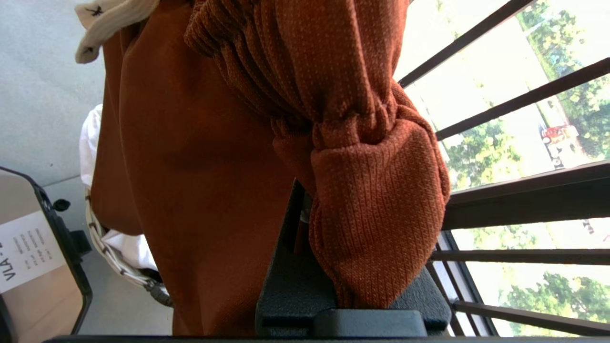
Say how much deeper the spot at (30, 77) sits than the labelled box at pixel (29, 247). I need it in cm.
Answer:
28.1 cm
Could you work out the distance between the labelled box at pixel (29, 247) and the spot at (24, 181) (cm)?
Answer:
12.2 cm
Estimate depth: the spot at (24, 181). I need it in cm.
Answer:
53.9 cm
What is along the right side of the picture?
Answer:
Dark railing bars with bright greenery visible beyond them.
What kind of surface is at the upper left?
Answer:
A plain light grey floor
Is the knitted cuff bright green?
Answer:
No, the cuff is rust-coloured.
